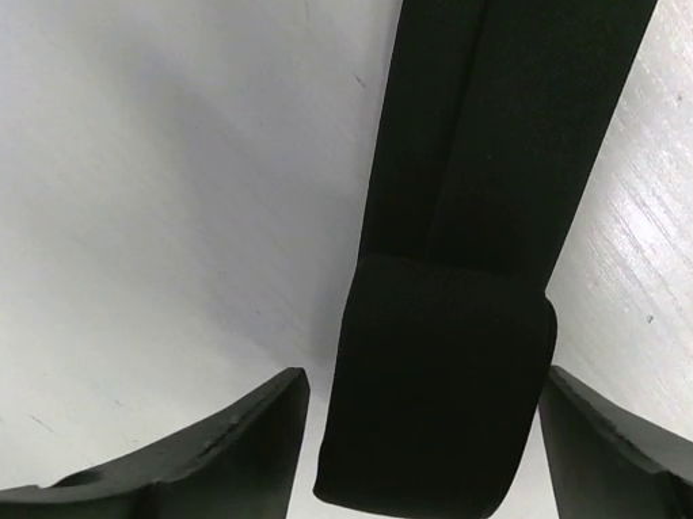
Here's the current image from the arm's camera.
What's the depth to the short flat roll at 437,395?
110 millimeters.
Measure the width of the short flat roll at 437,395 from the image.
43 millimeters.
